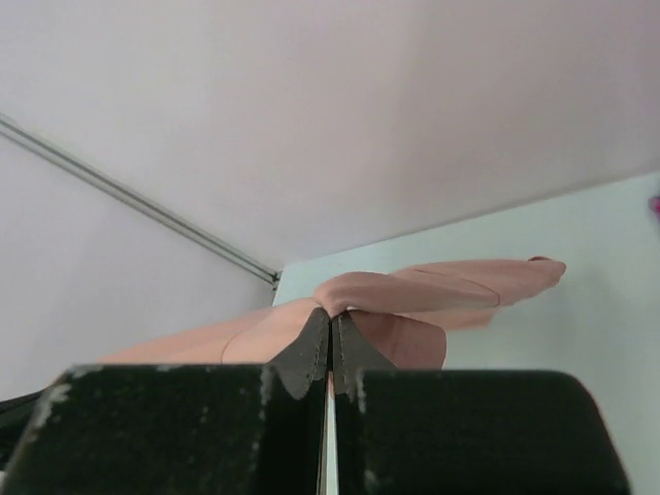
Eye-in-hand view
What's the depth of the surface at 135,221 in this frame in centimetres? Leave out the unit.
Answer:
90
I'd like the distance from the camera to the surface at 551,158. Answer in centimetres. Leave out the unit.
Answer:
58
What's the distance from my viewpoint to the surface at 262,109 in centimetres? Leave out the unit.
Answer:
60
